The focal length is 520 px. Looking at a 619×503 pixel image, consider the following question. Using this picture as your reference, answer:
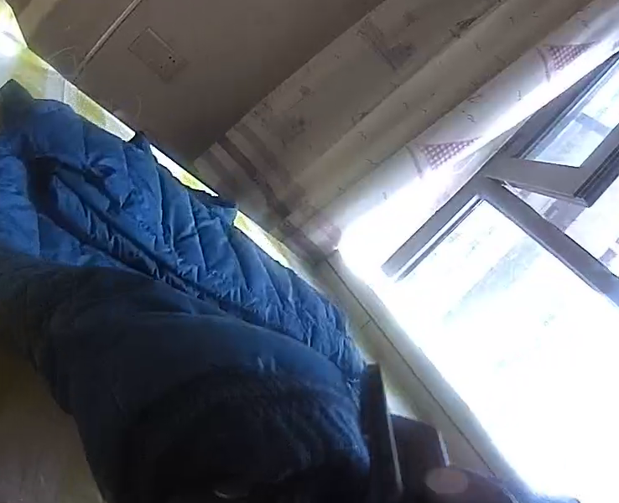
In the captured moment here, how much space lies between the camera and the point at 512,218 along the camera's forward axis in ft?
4.546

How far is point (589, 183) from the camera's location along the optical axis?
96.0 centimetres

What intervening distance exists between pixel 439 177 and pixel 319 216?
0.283 meters

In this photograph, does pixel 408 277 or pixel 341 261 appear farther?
pixel 408 277

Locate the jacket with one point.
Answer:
(173, 282)

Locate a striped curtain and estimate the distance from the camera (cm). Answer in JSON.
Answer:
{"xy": [467, 37], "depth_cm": 120.2}

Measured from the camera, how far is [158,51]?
4.660ft

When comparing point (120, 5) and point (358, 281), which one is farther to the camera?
point (120, 5)

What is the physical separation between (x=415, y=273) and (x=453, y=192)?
0.277 m

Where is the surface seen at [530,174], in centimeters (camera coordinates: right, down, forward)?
(56.3, -19.9, 123.5)

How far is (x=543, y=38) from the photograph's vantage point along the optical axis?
1.033m

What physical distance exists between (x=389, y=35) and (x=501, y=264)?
0.731 meters

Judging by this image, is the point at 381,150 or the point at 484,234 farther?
the point at 484,234

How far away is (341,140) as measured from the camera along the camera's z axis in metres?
1.265

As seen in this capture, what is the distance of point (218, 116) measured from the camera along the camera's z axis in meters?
1.621

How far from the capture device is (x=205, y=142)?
1654 mm

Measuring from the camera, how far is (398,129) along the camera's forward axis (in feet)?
3.610

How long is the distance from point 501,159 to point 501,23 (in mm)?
432

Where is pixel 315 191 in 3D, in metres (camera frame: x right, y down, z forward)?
(0.013, -0.131, 1.133)
